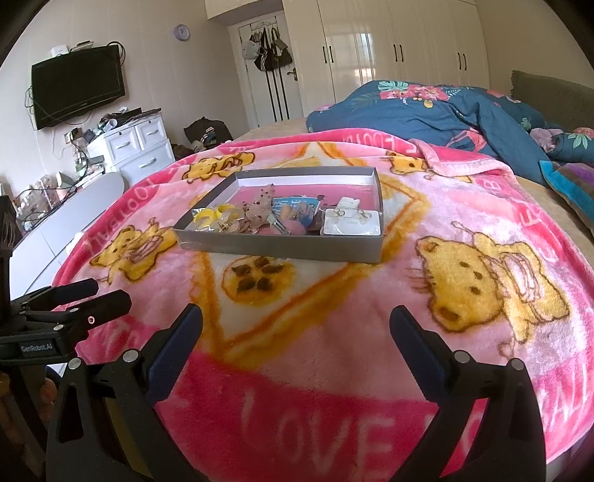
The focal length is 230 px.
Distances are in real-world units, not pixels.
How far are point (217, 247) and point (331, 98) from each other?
2.617 m

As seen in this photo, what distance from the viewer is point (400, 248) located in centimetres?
27.4

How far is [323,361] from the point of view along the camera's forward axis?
6.56 inches

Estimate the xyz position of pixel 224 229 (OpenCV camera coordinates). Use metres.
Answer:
(-0.101, -0.016, 0.314)

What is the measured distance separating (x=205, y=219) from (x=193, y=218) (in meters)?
0.055

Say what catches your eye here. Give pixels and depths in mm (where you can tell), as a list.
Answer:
- blue floral duvet [430,109]: 489 mm
- wall TV [77,90]
- beaded charm [260,207]: 319 mm
- shallow grey box [283,250]: 284 mm
- pink bear-print blanket [336,320]: 200 mm
- white earring card [351,222]: 257 mm

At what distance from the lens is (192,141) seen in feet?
6.593

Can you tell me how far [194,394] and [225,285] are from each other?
13.3cm

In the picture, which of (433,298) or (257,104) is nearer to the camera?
(433,298)

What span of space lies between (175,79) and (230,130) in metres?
1.182

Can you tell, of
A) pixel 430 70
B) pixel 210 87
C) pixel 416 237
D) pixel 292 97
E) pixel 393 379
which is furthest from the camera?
pixel 292 97

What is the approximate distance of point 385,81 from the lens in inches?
24.29

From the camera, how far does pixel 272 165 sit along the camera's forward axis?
1.984 ft

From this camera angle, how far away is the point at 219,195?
1.440ft

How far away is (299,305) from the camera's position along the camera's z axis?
0.221m

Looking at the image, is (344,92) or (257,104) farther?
(257,104)

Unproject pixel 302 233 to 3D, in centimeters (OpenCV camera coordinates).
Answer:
(0.7, -1.0, 27.9)

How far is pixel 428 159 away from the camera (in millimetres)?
447
